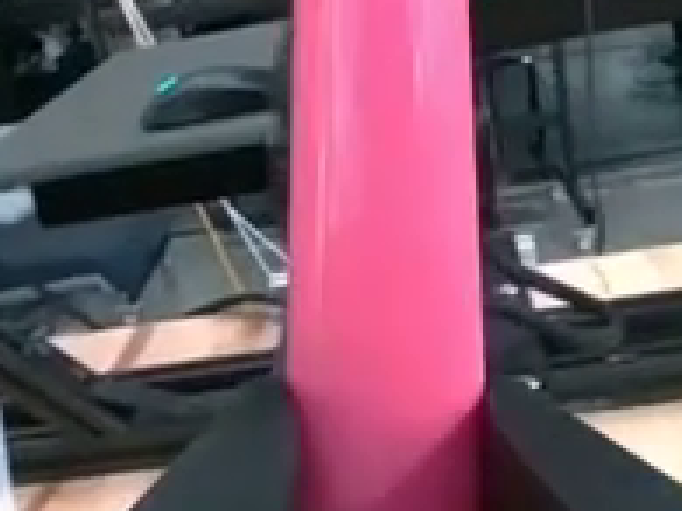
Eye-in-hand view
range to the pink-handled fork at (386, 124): 10 cm.
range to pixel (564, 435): 9 cm.
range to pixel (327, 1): 10 cm.
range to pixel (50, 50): 362 cm.
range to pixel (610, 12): 87 cm.
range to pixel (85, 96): 114 cm.
